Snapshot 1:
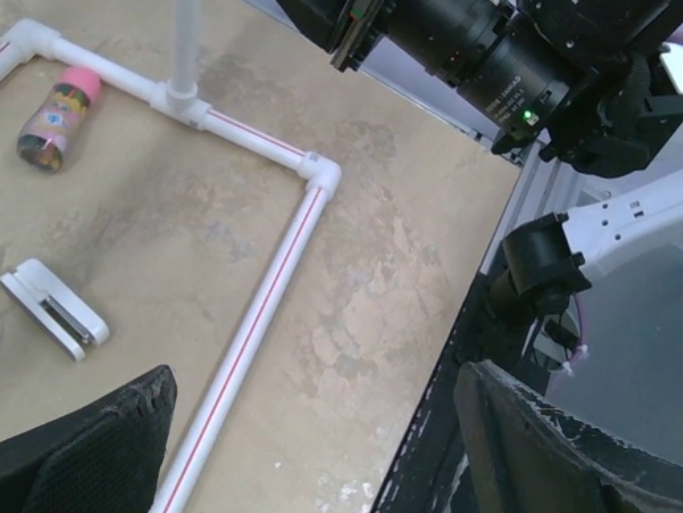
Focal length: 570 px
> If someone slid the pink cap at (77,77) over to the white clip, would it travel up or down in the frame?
down
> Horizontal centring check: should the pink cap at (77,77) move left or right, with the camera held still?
right
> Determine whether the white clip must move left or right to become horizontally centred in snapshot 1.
right
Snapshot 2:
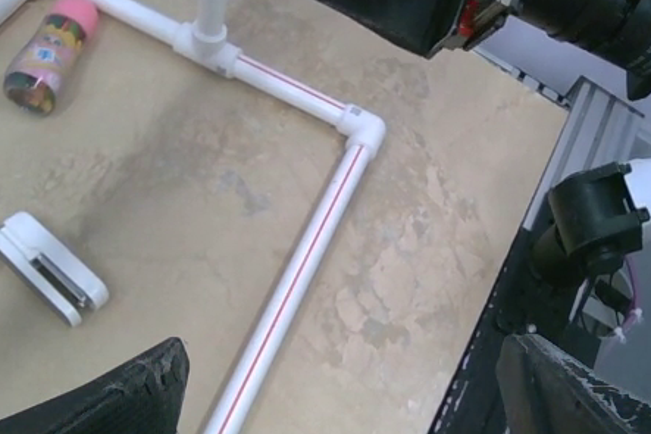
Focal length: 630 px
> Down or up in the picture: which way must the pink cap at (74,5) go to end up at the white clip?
down
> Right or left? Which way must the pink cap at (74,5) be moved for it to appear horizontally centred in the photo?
right
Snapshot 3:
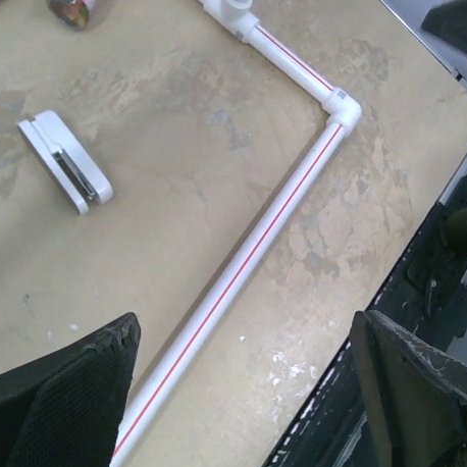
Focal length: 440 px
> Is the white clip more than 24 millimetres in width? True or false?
true
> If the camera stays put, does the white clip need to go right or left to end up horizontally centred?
right
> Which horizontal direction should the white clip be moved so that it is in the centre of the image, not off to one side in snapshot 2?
right
